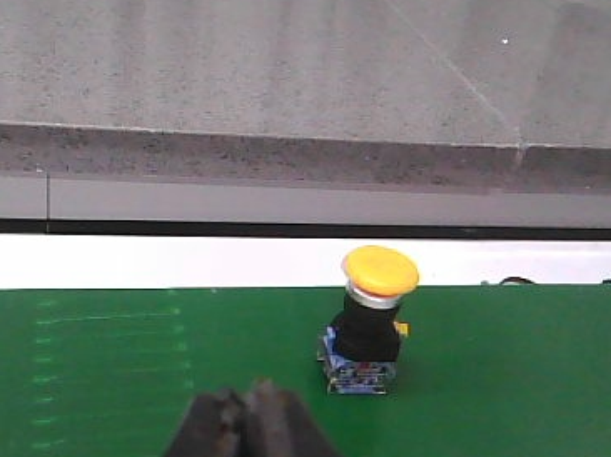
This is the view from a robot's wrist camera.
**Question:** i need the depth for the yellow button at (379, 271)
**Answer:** 15.4 in.

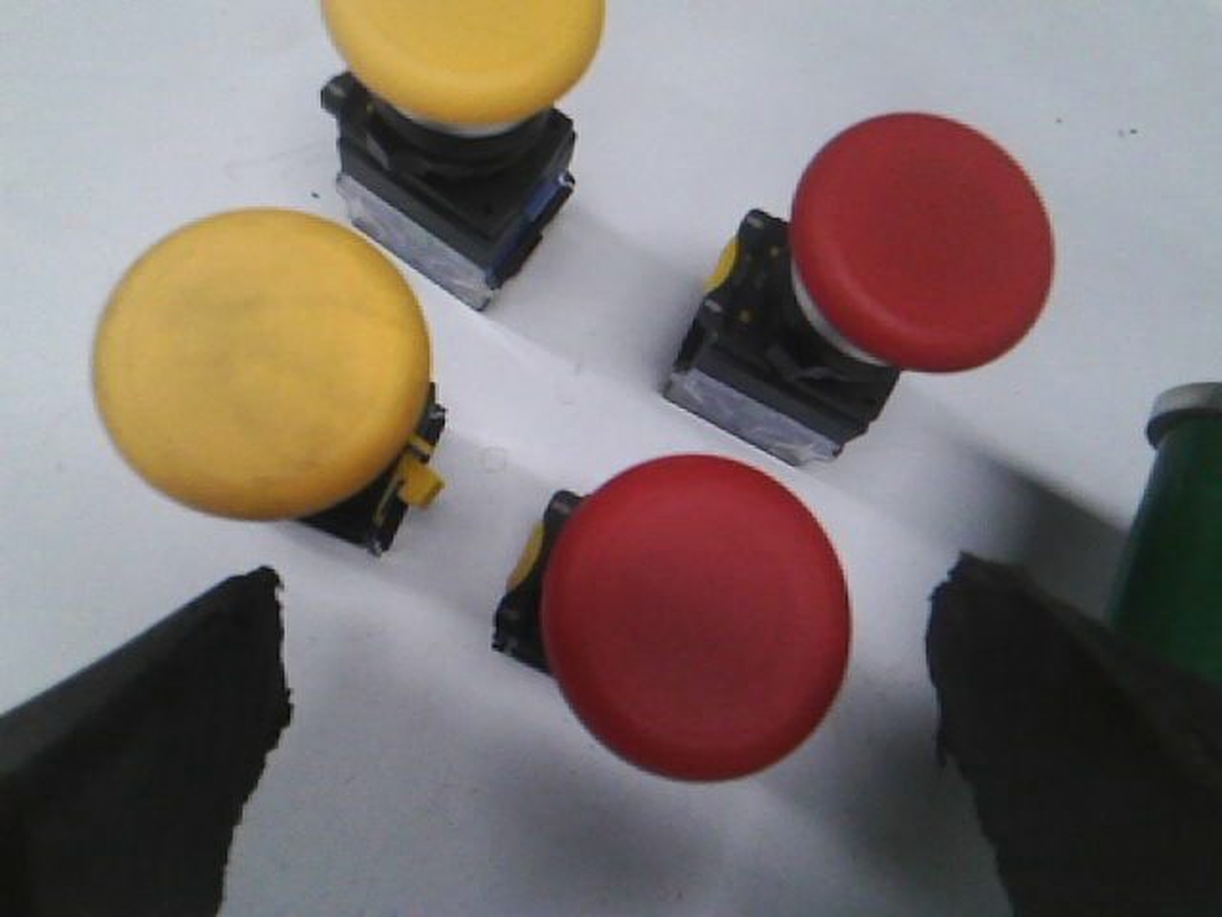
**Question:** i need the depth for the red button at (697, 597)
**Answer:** 4.4 in.

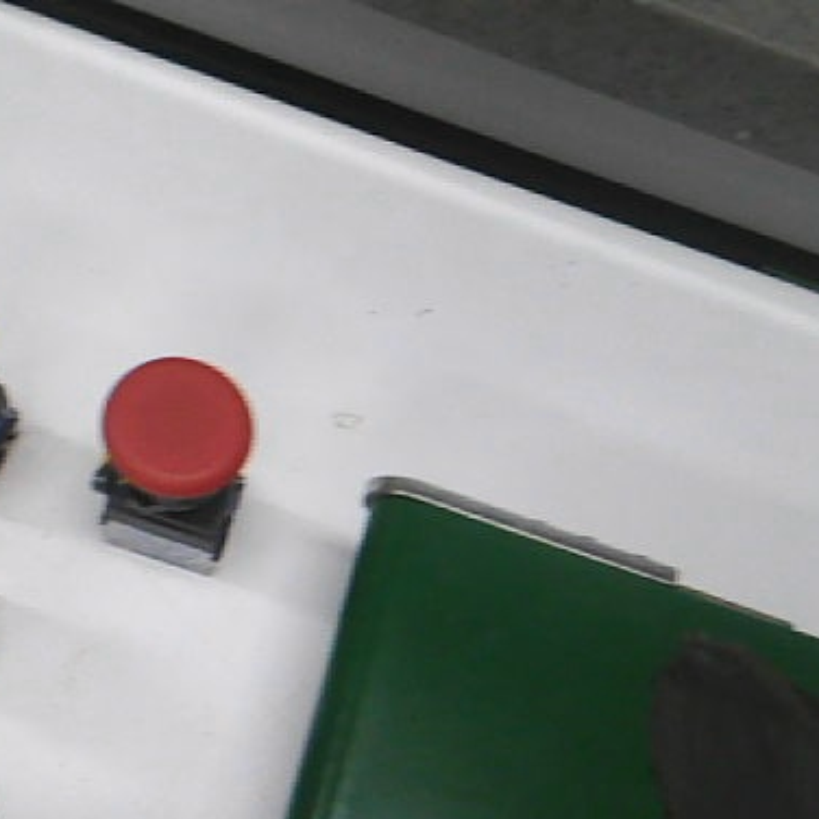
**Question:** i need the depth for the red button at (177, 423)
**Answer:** 10.5 in.

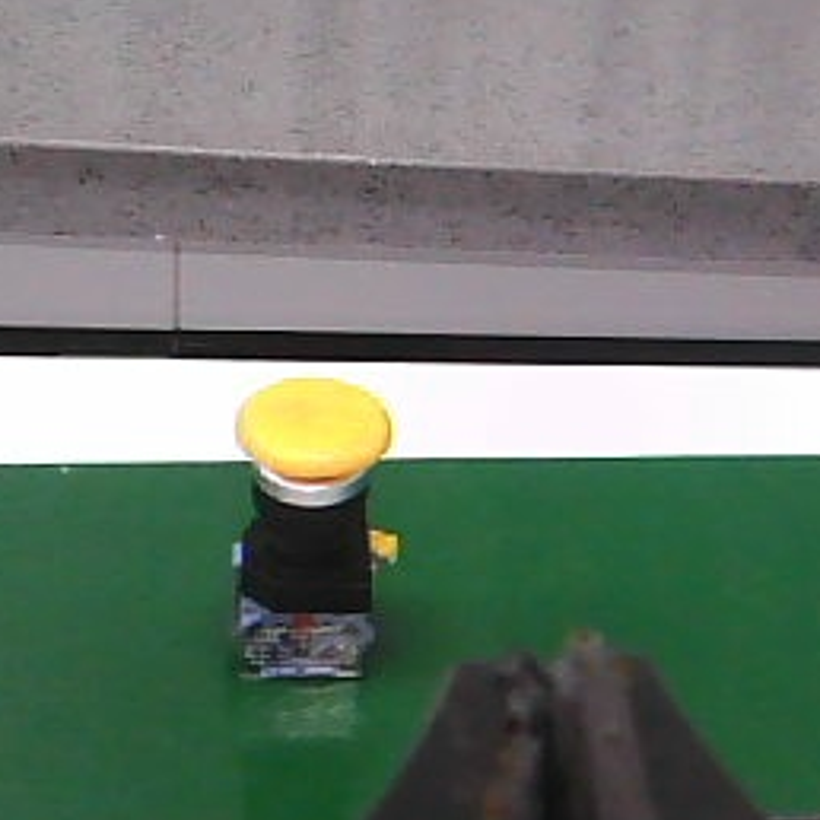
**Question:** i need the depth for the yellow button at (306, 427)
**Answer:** 15.0 in.

